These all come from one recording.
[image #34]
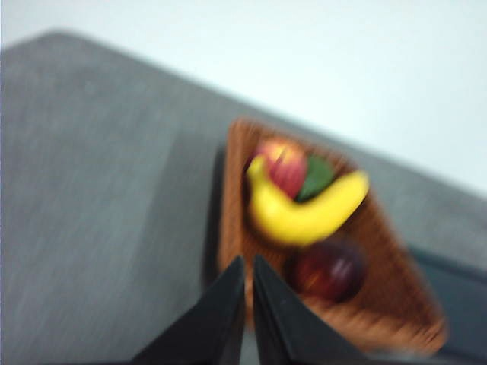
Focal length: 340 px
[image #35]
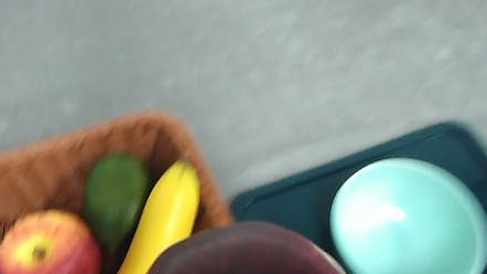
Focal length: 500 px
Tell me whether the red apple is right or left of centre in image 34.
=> right
